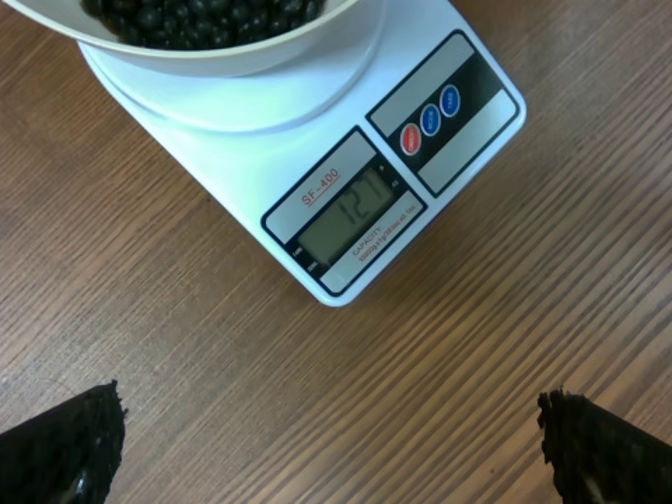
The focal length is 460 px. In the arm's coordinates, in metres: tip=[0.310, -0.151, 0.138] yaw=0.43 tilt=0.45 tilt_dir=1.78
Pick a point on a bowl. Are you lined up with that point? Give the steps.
Bowl: at (258, 52)
Going straight down, the gripper lands at: (312, 311)
Error right in the image ≈ -0.022 m
Error up in the image ≈ 0.095 m
Image right, in the arm's axes = (cos(yaw), sin(yaw)) = (cos(0.43), sin(0.43)) = (0.909, 0.417)
Image up, in the arm's axes = (-sin(yaw), cos(yaw)) = (-0.417, 0.909)
Move = error right × image right + error up × image up = -0.022 × (0.909, 0.417) + 0.095 × (-0.417, 0.909) = (-0.060, 0.077) m
Goal = tip + move = (0.310, -0.151) + (-0.060, 0.077) = (0.250, -0.074) m
Length of the move = √((-0.060)² + 0.077²) = 0.098 m
Lined up (within 0.02 m)? 0.098 ≥ 0.02, so no
